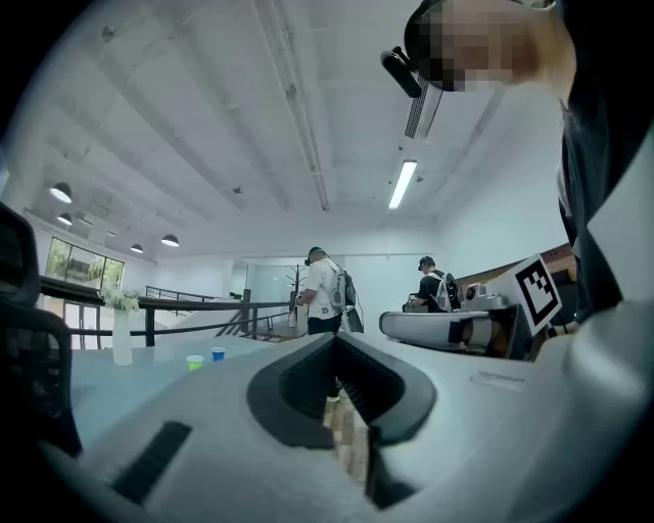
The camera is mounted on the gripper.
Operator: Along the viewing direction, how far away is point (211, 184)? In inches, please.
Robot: 111.4 inches.
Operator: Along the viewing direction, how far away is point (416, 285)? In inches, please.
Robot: 131.2 inches.
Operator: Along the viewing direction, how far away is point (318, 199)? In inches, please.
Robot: 134.8 inches.
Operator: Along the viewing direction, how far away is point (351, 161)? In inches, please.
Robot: 99.5 inches.
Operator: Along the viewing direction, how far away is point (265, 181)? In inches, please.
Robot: 113.8 inches.
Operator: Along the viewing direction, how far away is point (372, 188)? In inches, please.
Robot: 125.0 inches.
